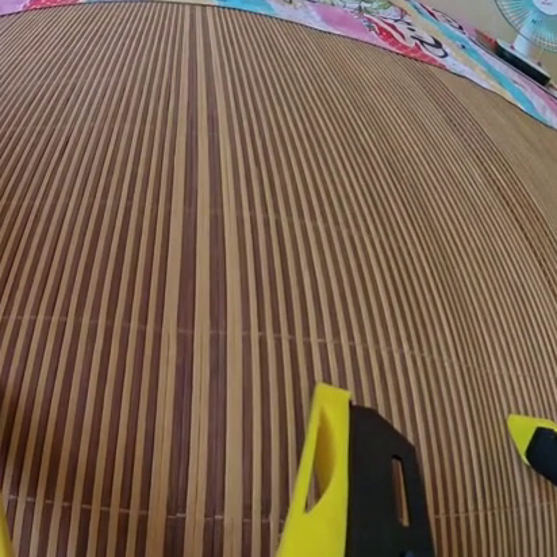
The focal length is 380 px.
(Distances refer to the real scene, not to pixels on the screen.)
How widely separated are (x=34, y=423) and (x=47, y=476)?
0.097 ft

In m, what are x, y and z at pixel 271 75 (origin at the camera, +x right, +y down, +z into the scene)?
(0.006, -0.261, 0.477)

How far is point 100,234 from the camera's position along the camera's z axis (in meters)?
0.243

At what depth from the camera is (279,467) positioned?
0.598ft

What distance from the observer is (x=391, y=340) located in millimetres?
258

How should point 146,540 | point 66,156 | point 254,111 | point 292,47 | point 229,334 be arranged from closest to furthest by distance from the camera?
point 146,540
point 229,334
point 66,156
point 254,111
point 292,47

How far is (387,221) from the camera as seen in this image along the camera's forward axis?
0.339 metres

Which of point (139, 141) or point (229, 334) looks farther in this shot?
point (139, 141)

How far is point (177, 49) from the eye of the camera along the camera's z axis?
0.479 m

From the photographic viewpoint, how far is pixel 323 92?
18.94 inches

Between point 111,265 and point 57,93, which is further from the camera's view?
point 57,93

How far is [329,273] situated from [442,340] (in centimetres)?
9.5

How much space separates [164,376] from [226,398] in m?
0.036

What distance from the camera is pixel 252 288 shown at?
24.8cm

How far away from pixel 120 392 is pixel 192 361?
0.044 meters

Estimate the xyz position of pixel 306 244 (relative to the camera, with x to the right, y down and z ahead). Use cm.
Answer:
(2.1, -2.5, 28.9)

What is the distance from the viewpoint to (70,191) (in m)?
0.263

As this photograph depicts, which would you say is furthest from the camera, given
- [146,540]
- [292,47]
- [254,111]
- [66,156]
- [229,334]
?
[292,47]

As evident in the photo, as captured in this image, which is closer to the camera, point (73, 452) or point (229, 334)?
point (73, 452)

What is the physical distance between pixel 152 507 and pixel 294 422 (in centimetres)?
8.8

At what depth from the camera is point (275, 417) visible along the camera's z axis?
19.9 cm

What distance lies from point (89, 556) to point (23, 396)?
92 millimetres

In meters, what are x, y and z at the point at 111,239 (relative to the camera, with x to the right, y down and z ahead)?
(-0.109, -0.029, 0.242)
